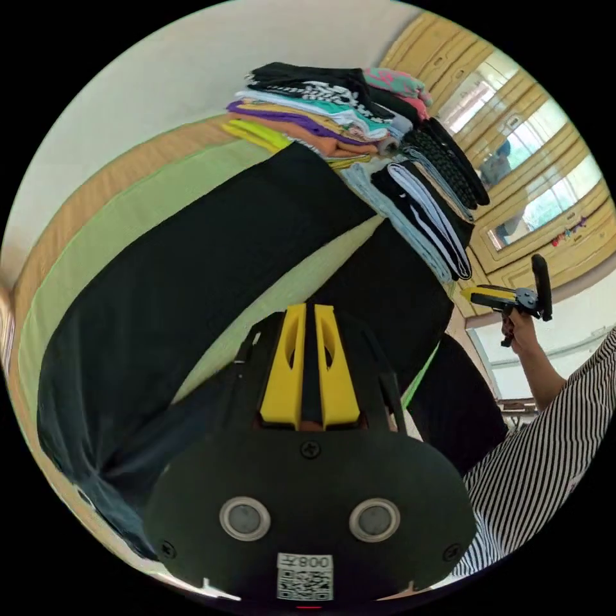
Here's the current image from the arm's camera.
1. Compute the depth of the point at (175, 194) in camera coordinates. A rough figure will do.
269 mm.
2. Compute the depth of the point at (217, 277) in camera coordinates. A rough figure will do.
254 mm.
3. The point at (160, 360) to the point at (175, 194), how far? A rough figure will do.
337 mm.
